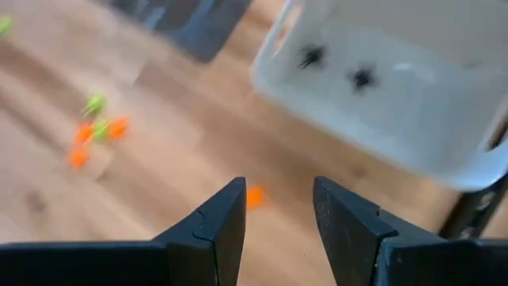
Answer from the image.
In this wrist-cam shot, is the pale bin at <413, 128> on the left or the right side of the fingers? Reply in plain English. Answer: Right, that's it.
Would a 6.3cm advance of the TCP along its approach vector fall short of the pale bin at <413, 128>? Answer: Yes.
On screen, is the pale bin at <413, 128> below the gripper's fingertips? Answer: No.
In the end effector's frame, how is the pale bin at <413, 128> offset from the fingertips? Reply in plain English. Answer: Move the gripper 14.7cm to the right, 2.2cm down and 15.4cm forward.
